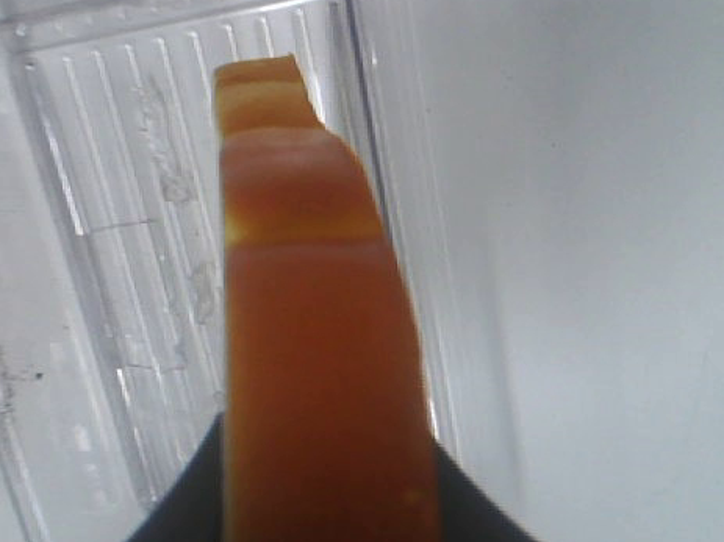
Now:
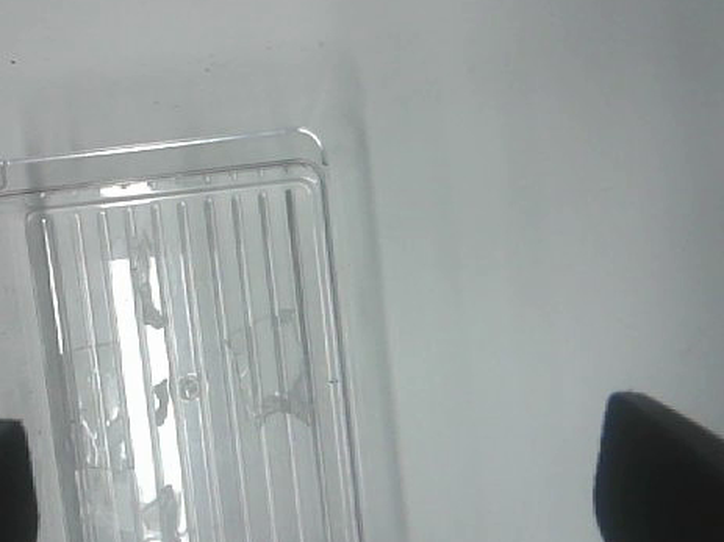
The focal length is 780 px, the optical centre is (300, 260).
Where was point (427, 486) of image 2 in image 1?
[548, 406]
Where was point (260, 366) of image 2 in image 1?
hidden
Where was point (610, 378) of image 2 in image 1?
out of view
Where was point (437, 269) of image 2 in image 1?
[563, 107]
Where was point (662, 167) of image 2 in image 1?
out of view
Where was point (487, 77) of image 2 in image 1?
out of view
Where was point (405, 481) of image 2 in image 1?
[517, 398]
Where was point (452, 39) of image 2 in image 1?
out of view
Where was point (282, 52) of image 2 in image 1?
out of view
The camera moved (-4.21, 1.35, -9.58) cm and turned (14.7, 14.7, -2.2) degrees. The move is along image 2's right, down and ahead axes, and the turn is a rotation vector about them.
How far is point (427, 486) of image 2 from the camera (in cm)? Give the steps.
Same point in image 1: (548, 406)
Lens distortion: small
With the camera's turn undone = (548, 406) rotated by (-14.7, -14.7, 2.2) degrees = (341, 623)
Disparity in y = 623 − 486 = 137 px
Pixels from centre = 623 − 260 = 363 px
Depth = (focal length × move down − pixels from centre × move ahead) / disparity = (780 × 1.35 − 363 × (-9.58)) / 137 = (1053 − (-3477.54)) / 137 = 4530.54 / 137 = 33.1 cm
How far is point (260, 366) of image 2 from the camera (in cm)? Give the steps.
Same point in image 1: hidden, so can't triangulate
Depth by eye ≈ 32.9 cm
